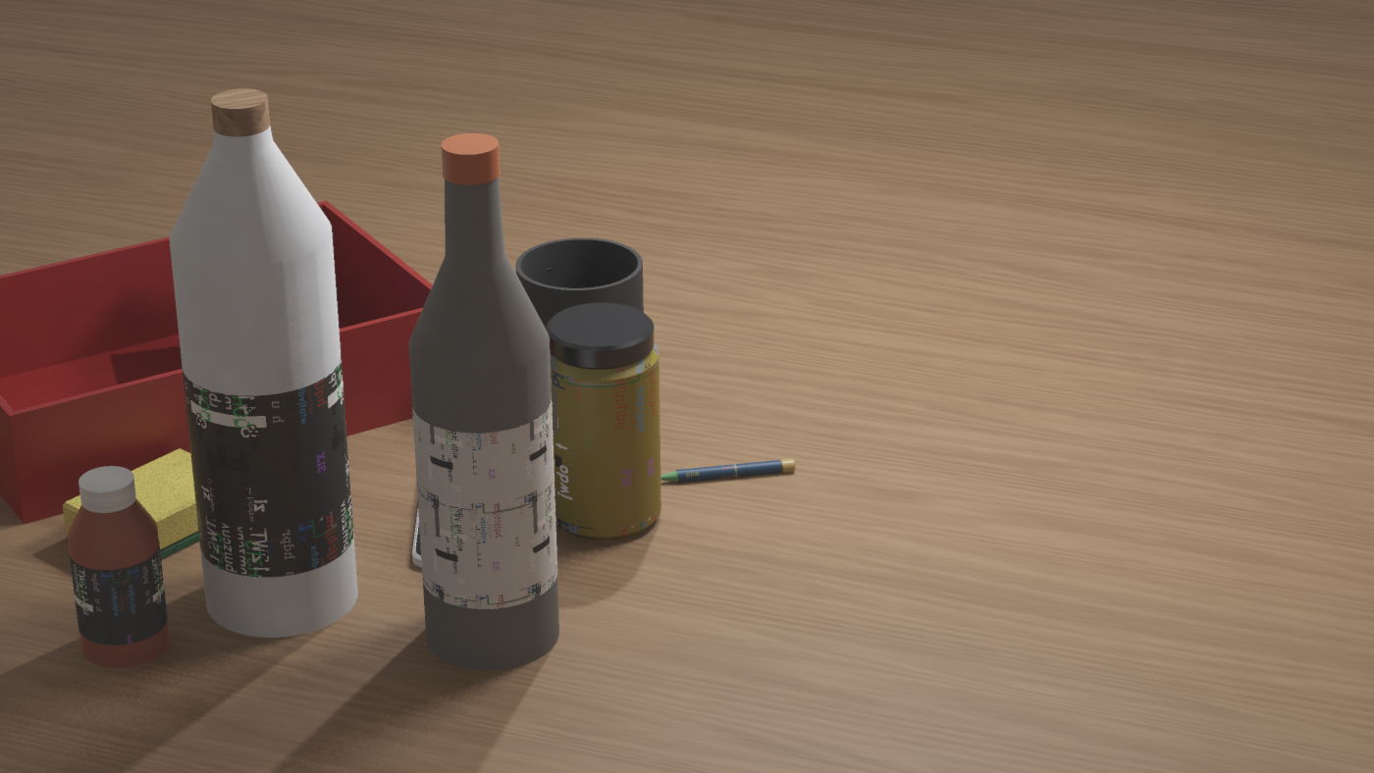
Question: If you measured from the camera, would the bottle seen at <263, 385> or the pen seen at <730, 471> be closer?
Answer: the bottle

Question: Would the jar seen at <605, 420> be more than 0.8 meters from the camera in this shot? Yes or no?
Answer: yes

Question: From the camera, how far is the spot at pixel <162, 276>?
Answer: around 1.93 meters

